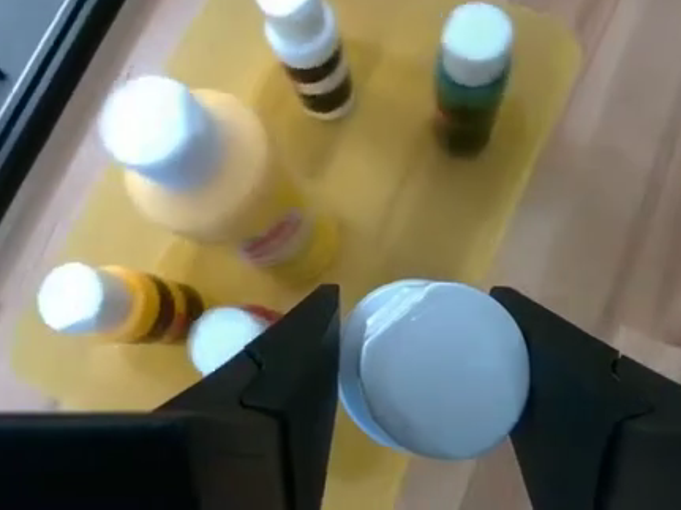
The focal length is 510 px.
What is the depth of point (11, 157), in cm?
31.6
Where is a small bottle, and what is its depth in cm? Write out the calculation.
Position in the image: (300, 33)
Edge pixels: (276, 52), (337, 31)
Size in the image = √((337 - 276)² + (52 - 31)²) = 65 px
Real size ≈ 3.1 cm
Distance from the camera = focal length × real size / size in the image = 510 × 3.1 / 65 = 24.3 cm
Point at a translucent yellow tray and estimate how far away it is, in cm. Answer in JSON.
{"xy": [421, 202], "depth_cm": 29.4}
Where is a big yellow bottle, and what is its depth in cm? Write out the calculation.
Position in the image: (210, 185)
Edge pixels: (192, 239), (249, 111)
Size in the image = √((249 - 192)² + (239 - 111)²) = 140 px
Real size ≈ 4.5 cm
Distance from the camera = focal length × real size / size in the image = 510 × 4.5 / 140 = 16.4 cm
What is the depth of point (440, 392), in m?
0.08
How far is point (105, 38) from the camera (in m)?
0.35
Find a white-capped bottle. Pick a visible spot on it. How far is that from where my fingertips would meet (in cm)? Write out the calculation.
Where the fingertips would meet: at (417, 319), depth ≈ 11.0 cm
White-capped bottle: at (435, 375), depth ≈ 7.9 cm
Forward = object depth - fingertip depth = 7.9 - 11.0 = -3.1 cm
Right of the fingertips ≈ 0.0 cm
Down from the fingertips ≈ 0.3 cm
Distance = √(forward² + right² + down²) = √((-3.1)² + 0.0² + 0.3²) = 3.1 cm
